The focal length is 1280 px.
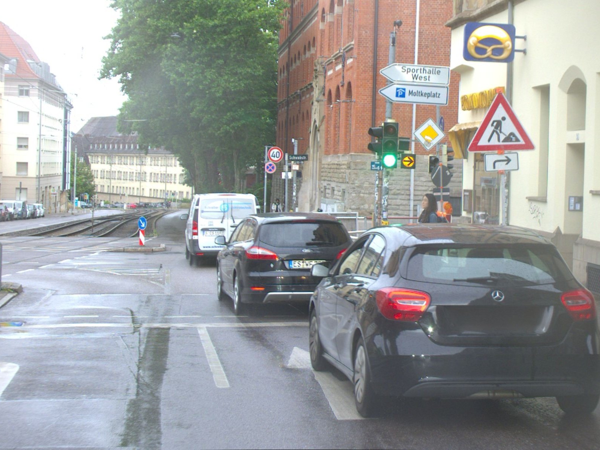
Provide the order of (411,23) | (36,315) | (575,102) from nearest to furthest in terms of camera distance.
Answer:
(36,315)
(575,102)
(411,23)

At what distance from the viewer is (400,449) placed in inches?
338

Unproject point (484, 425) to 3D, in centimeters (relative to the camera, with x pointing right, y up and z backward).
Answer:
(127, -137, -888)

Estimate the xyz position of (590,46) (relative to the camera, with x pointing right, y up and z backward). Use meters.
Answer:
(4.46, 2.72, -19.70)

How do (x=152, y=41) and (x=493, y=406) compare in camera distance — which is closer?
(x=493, y=406)

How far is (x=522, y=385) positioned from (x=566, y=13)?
523 inches

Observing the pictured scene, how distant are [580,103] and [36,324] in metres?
9.25

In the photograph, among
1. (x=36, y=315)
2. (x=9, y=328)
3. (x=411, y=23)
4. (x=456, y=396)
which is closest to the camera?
(x=456, y=396)

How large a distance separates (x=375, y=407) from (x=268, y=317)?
9217mm

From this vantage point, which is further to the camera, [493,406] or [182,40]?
[182,40]

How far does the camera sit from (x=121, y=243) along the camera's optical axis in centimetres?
4104

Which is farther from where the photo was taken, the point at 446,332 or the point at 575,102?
the point at 575,102

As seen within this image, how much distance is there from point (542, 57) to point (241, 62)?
52727 mm

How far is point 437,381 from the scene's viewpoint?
860cm

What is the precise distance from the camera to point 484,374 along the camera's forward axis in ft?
28.4

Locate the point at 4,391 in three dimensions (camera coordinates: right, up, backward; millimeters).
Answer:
(-2492, -1395, -10834)

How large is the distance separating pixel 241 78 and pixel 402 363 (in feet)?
208

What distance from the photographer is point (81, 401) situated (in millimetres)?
10214

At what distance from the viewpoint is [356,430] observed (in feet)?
28.9

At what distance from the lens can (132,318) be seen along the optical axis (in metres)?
17.9

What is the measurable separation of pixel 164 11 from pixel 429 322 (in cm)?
6780

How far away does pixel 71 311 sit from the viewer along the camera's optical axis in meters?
19.0

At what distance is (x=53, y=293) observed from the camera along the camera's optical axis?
22392 millimetres
